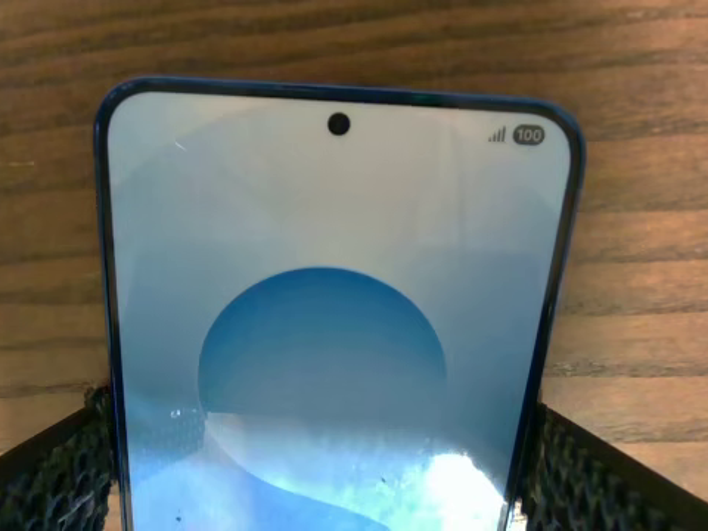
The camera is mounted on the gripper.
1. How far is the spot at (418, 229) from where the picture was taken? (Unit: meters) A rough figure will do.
0.08 m
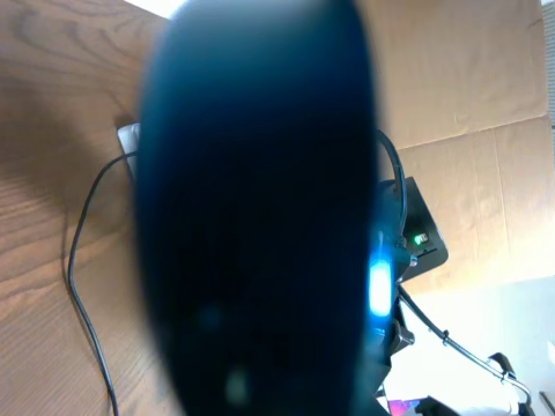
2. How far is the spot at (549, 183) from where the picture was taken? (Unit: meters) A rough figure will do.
0.82 m
